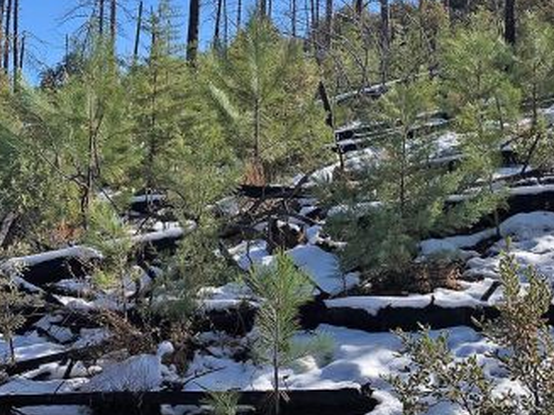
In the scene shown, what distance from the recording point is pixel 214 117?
7291 millimetres

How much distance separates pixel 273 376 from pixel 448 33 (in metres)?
8.81

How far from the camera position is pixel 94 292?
18.0 feet

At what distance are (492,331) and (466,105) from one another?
418 centimetres

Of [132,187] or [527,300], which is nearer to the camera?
[527,300]

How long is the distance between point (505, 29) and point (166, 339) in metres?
12.0

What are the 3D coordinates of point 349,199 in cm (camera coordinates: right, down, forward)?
(57, -7, 547)

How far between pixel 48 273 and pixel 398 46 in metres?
5.70

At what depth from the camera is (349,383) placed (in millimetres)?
4175

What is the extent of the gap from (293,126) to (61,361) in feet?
10.5

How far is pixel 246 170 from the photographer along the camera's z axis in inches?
265

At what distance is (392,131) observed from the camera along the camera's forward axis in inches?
207

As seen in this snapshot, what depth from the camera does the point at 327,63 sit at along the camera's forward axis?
14.1 meters

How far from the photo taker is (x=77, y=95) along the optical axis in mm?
6813

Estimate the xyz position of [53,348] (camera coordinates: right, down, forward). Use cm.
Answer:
(-159, 100, 539)

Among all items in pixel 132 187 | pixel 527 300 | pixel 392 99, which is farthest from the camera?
pixel 132 187

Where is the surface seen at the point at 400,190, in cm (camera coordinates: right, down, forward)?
(94, -13, 526)

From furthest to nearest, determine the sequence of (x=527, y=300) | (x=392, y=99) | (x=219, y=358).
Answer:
1. (x=392, y=99)
2. (x=219, y=358)
3. (x=527, y=300)

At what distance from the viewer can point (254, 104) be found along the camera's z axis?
6761mm

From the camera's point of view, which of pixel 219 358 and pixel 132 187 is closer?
pixel 219 358

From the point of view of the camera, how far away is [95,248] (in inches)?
202

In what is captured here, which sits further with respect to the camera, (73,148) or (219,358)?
(73,148)

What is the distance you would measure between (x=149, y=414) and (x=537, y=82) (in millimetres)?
4953
